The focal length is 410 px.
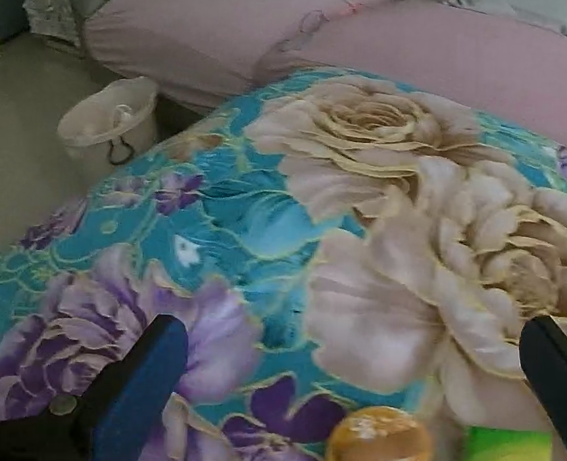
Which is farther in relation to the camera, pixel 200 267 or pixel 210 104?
pixel 210 104

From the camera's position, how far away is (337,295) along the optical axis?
24.7cm

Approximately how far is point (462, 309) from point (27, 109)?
2138mm

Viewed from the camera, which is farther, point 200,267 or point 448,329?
point 200,267

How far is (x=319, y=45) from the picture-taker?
22.59 inches

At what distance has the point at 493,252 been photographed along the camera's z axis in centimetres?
25.5

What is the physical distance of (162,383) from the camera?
0.096 metres

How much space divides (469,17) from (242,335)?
68.2 cm

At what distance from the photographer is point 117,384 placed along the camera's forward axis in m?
0.079

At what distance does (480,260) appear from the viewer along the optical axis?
25.2 cm

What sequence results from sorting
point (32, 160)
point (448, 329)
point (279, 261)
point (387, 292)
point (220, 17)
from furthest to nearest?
1. point (32, 160)
2. point (220, 17)
3. point (279, 261)
4. point (387, 292)
5. point (448, 329)

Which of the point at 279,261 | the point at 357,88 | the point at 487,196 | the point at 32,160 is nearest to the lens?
the point at 279,261

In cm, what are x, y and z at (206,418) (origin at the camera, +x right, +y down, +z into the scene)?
(-4.5, 10.3, 20.3)

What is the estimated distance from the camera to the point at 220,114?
0.412m

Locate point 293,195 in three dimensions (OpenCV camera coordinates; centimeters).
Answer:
(0.8, -2.6, 30.3)

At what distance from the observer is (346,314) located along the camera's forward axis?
0.782ft

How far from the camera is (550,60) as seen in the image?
478 mm

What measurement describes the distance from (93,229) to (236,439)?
19.9cm

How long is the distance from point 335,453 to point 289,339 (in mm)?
76

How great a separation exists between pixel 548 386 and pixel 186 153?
13.28 inches

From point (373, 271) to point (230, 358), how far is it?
106mm

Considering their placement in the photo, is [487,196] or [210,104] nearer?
[487,196]

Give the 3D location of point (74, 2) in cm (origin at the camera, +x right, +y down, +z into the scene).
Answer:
(-71.3, -70.6, 103.0)
